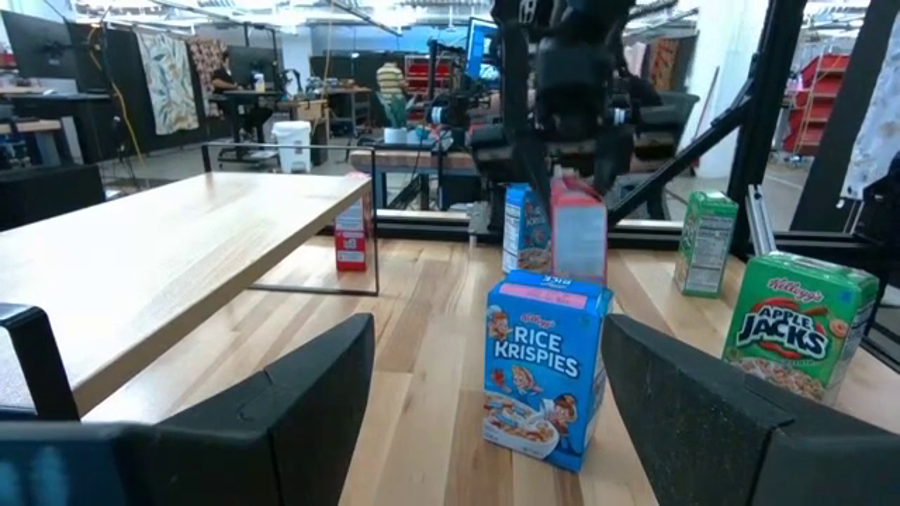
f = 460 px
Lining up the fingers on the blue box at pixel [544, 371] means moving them 49 millimeters right and 115 millimeters down.
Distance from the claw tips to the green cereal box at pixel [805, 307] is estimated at 335 millimeters.
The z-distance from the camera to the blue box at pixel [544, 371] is 294 millimeters.
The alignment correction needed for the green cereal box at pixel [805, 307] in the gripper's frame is 249 millimeters right and 93 millimeters down.
